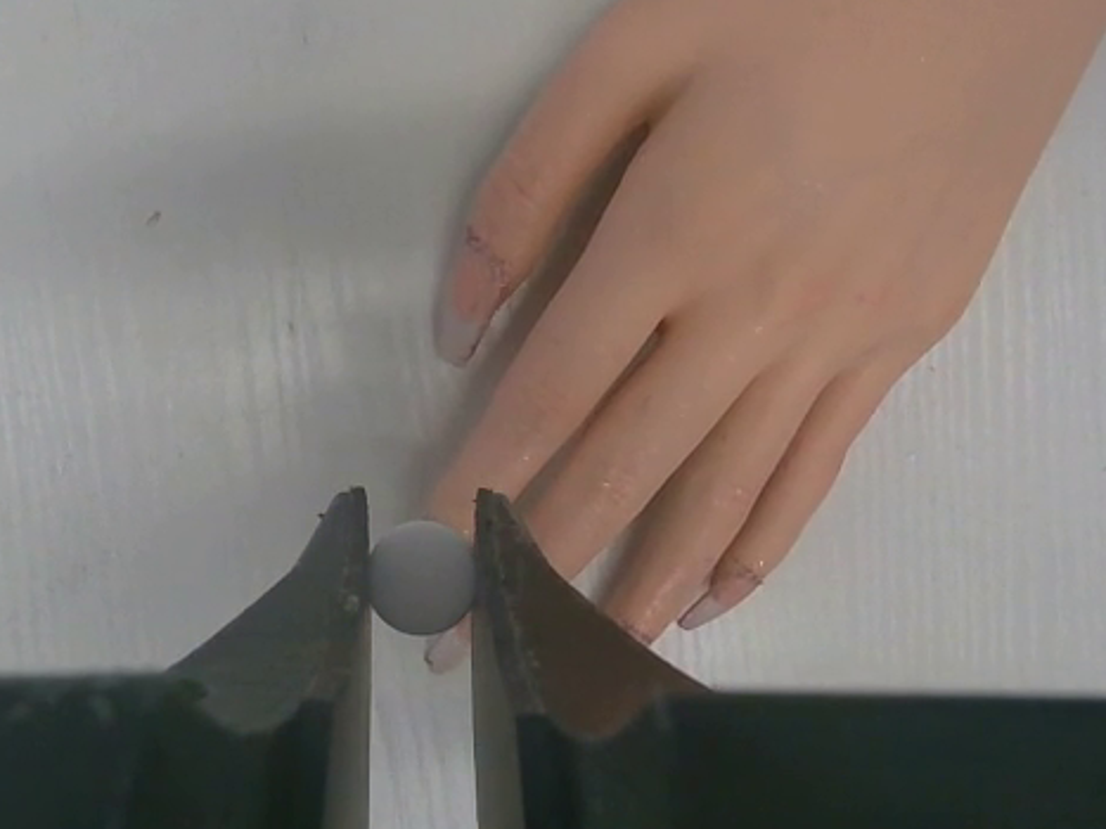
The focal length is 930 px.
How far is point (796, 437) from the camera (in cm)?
17.7
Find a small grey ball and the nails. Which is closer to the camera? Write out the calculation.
Small grey ball: pixel (422, 579), depth ≈ 12.5 cm
Nails: pixel (467, 318), depth ≈ 18.4 cm
Comparison: 12.5 < 18.4
Answer: small grey ball
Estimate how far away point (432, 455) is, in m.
0.196
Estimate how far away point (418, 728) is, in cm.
20.3
